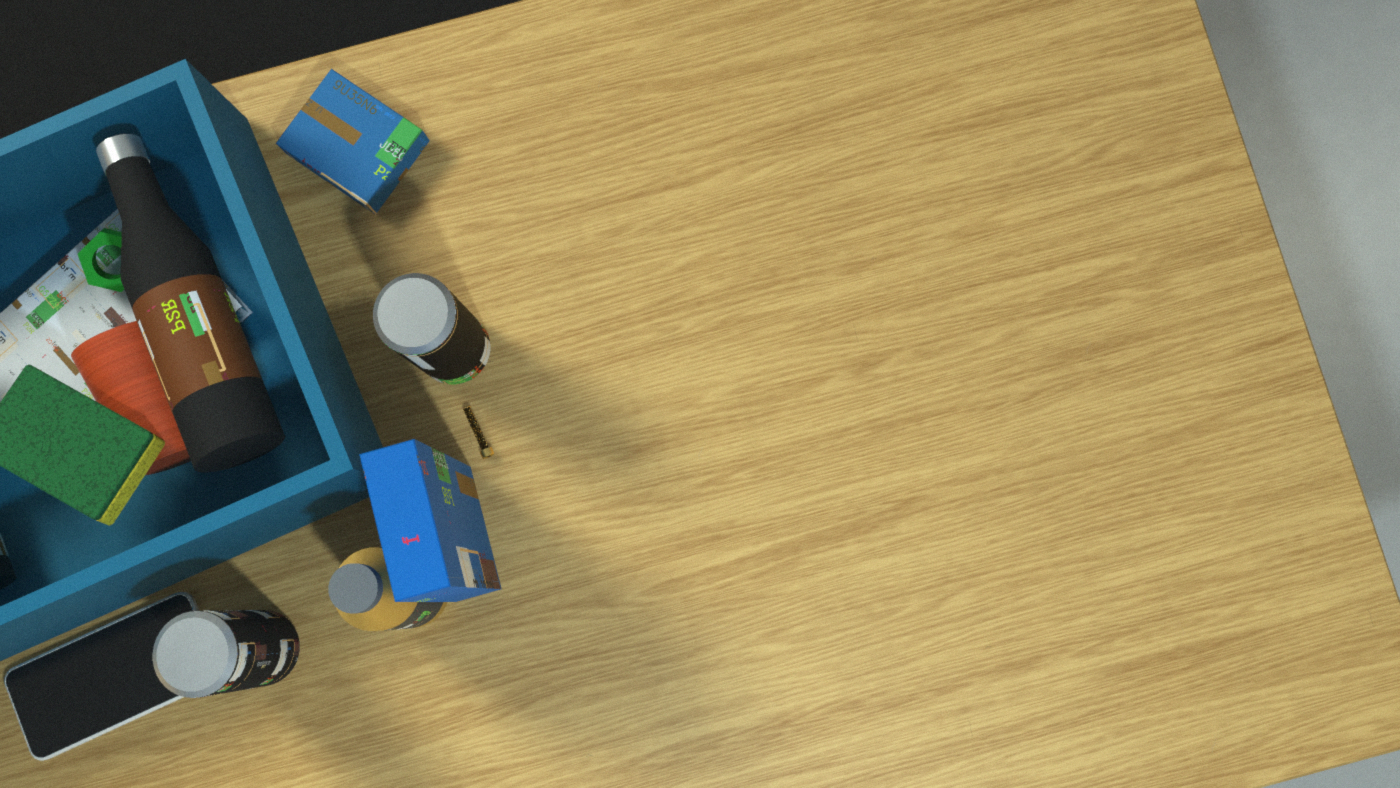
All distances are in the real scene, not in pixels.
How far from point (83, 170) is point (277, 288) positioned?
0.205 metres

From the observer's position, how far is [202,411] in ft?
2.976

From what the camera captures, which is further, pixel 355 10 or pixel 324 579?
pixel 355 10

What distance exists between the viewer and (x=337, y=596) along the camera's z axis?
34.04 inches

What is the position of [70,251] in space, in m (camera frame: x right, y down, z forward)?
(-0.455, -0.103, 1.038)

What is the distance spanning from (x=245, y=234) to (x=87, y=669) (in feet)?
1.100

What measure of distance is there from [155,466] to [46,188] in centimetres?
22.2

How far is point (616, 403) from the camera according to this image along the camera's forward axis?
3.394ft

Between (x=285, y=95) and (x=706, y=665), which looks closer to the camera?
(x=706, y=665)

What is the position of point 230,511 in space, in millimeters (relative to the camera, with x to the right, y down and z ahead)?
(-298, 75, 911)

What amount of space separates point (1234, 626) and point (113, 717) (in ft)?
2.574

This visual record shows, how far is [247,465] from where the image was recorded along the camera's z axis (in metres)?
1.034

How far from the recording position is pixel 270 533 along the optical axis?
1.001m

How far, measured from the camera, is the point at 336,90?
1.047 m

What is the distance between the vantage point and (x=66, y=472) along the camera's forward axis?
924mm

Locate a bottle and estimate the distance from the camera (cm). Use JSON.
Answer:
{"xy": [187, 320], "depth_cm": 91.9}

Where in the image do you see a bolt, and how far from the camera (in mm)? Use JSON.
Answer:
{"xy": [478, 434], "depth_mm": 1027}

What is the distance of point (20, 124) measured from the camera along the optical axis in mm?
1658

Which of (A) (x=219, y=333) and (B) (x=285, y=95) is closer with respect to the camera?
(A) (x=219, y=333)
